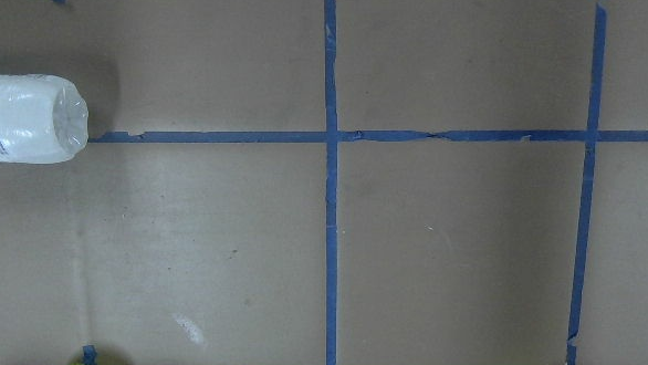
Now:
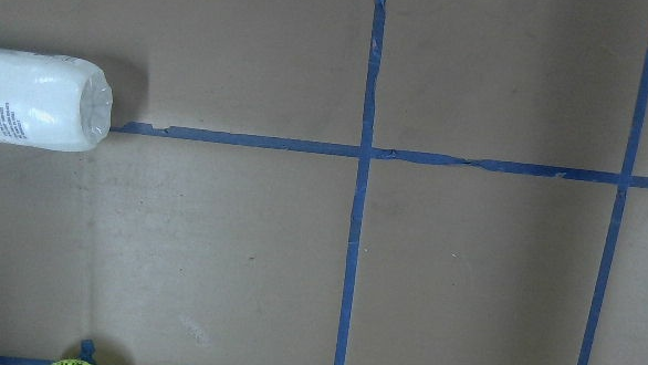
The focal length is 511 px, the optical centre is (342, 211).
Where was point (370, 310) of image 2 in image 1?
[356, 290]
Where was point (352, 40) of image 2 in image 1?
[306, 30]
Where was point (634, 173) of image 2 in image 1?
[599, 128]
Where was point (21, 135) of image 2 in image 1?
[2, 151]
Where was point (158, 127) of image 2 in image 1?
[134, 134]
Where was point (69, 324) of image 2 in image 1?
[70, 331]
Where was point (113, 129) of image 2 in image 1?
[91, 140]
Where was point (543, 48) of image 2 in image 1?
[492, 15]
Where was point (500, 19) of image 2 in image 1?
out of view
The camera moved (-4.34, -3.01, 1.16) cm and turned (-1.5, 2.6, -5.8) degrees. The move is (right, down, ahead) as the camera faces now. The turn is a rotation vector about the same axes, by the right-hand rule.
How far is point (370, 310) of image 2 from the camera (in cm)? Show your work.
Match in image 1: (356, 290)
Lens distortion: small
Corrected for the turn = (356, 290) rotated by (1.5, -2.6, 5.8) degrees = (325, 276)
Disparity in x = 325 − 370 = -45 px
Pixels from centre = 325 − 342 = -17 px
Depth = (focal length × move right − pixels from centre × move ahead) ÷ disparity = (511 × (-4.34) − (-17) × 1.16) ÷ (-45) = (-2217.74 − (-19.72)) ÷ (-45) = -2198.02 ÷ (-45) = 48.8 cm
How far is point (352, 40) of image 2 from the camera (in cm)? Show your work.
Match in image 1: (306, 30)
Lens distortion: small
Corrected for the turn = (306, 30) rotated by (1.5, -2.6, 5.8) degrees = (302, 10)
Disparity in x = 302 − 352 = -50 px
Pixels from centre = 302 − 342 = -40 px
Depth = (focal length × move right − pixels from centre × move ahead) ÷ disparity = (511 × (-4.34) − (-40) × 1.16) ÷ (-50) = (-2217.74 − (-46.4)) ÷ (-50) = -2171.34 ÷ (-50) = 43.4 cm
